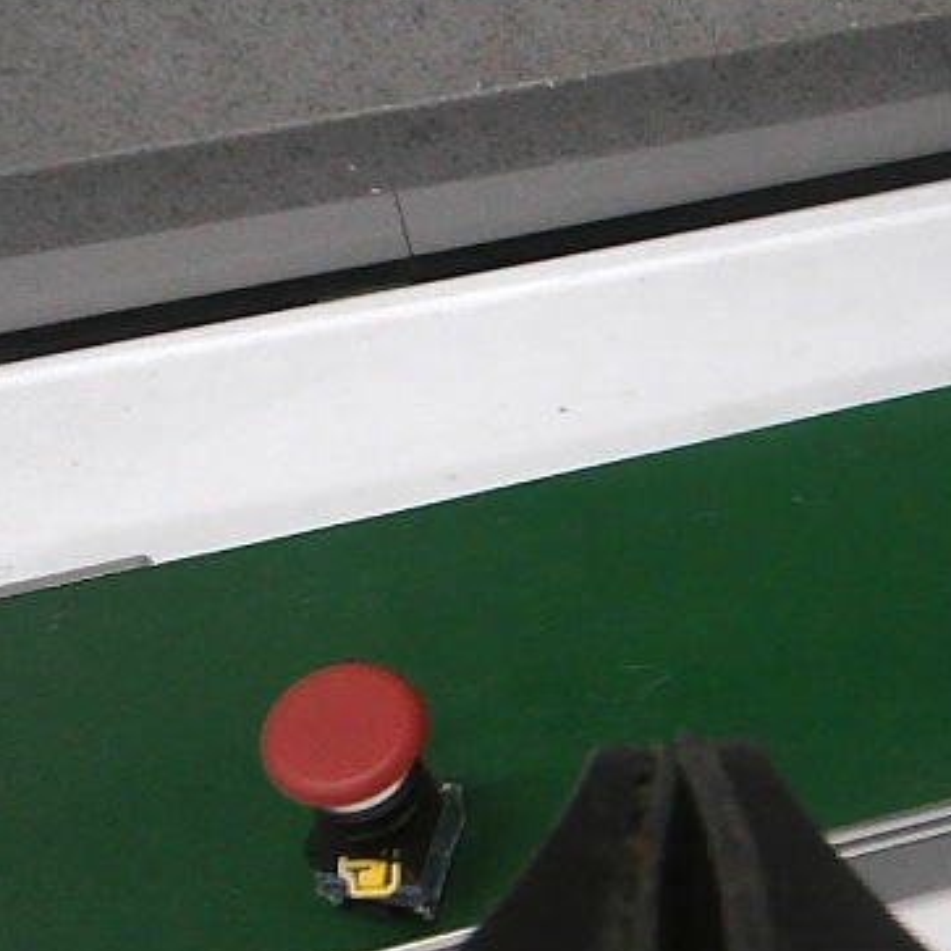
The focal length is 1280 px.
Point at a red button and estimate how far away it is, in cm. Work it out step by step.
Pixel: (347, 729)
Edges: (263, 736), (425, 736)
Span in pixels = 425 - 263 = 162 px
True span ~ 3.9 cm
Depth = focal length * true span / span in pixels = 1280 * 3.9 / 162 = 30.8 cm
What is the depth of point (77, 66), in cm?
53.4
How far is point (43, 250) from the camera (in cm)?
53.4
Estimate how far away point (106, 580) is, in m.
0.419
